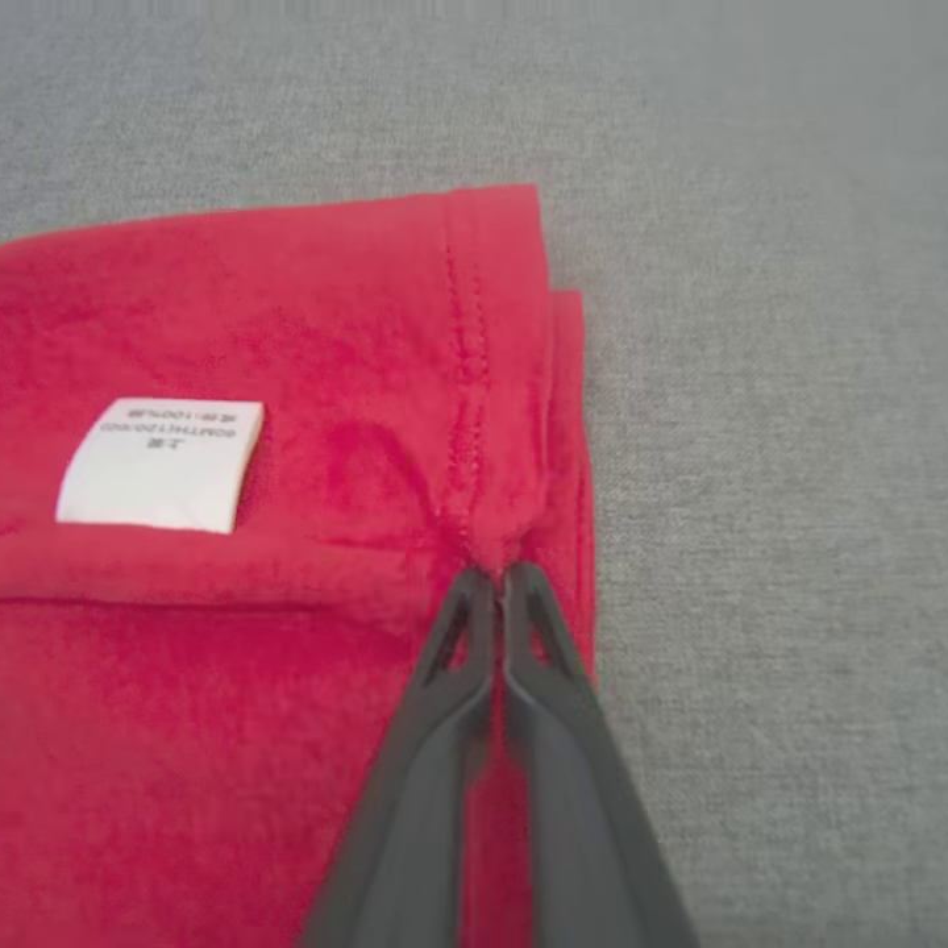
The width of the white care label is 2.9 cm.
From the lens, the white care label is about 10.4 cm away.
